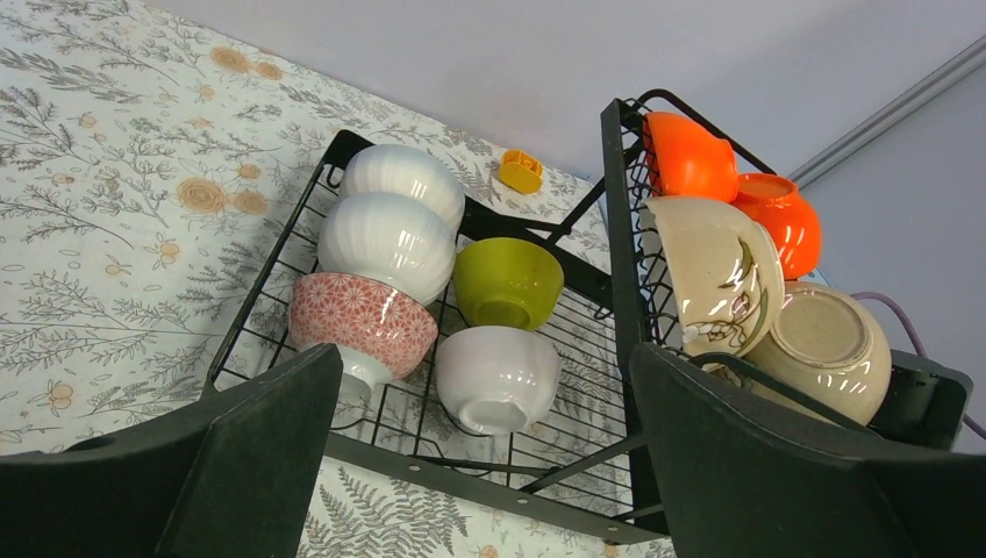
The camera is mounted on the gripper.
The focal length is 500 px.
With respect to the gripper, is the pink-patterned bowl at (363, 320) located on the left or on the right? Reply in plain English. Answer: Relative to the end effector, the pink-patterned bowl at (363, 320) falls on the left.
Please report the distance between the lens and the yellow-green bowl. Reply in plain English. Answer: The yellow-green bowl is at a depth of 0.456 meters.
